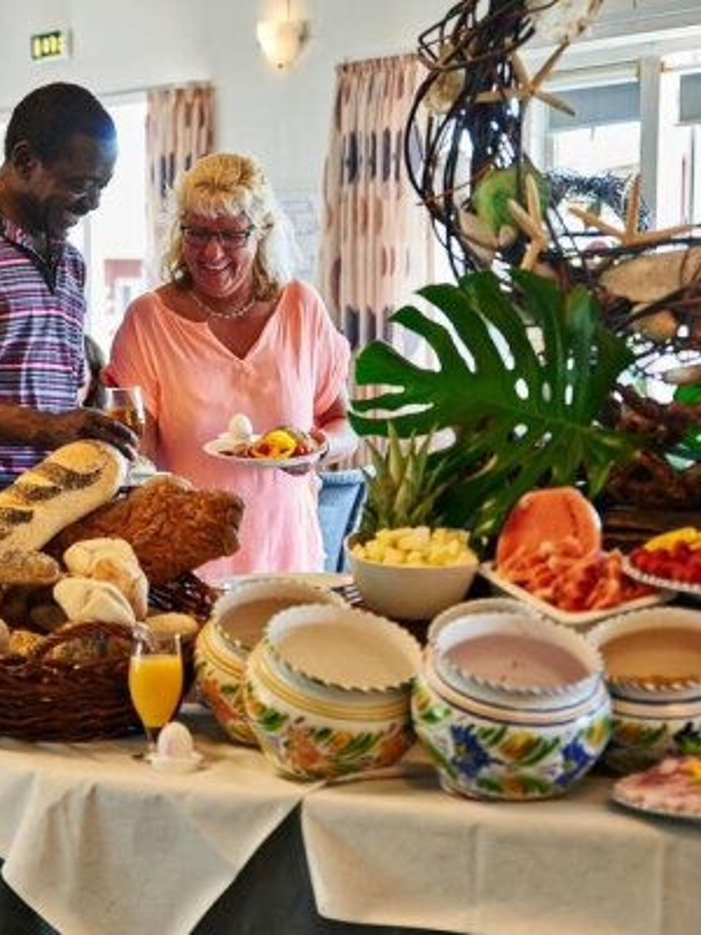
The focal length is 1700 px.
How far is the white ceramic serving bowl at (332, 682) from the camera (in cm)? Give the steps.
Endpoints: (243, 675), (417, 675)
Real span ≈ 17.4 cm
Span in pixels = 417 − 243 = 174 px
Depth = focal length × real span ÷ span in pixels = 1700 × 17.4 ÷ 174 = 170.0 cm
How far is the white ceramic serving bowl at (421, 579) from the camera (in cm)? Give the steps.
Endpoints: (348, 567), (479, 567)
Real span ≈ 15.0 cm
Span in pixels = 479 − 348 = 131 px
Depth = focal length × real span ÷ span in pixels = 1700 × 15.0 ÷ 131 = 194.7 cm
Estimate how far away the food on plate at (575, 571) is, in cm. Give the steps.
Endpoints: (510, 556), (653, 595)
Real span ≈ 16.2 cm
Span in pixels = √((653 − 510)² + (595 − 556)²) = 148 px
Depth = focal length × real span ÷ span in pixels = 1700 × 16.2 ÷ 148 = 186.1 cm
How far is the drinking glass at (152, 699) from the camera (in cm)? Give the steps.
Endpoints: (147, 627), (147, 757)
Real span ≈ 14.3 cm
Span in pixels = 757 − 627 = 130 px
Depth = focal length × real span ÷ span in pixels = 1700 × 14.3 ÷ 130 = 187.0 cm
